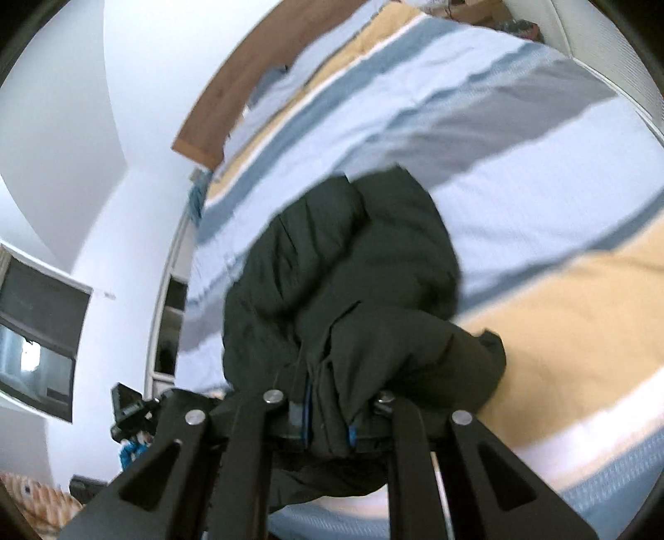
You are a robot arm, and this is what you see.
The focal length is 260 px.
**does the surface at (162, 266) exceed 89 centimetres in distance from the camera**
Yes

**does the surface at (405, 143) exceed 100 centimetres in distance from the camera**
No

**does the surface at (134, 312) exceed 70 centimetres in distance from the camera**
Yes

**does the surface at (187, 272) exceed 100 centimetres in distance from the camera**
Yes

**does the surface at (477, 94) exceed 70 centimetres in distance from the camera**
No

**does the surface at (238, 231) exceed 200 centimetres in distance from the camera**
No

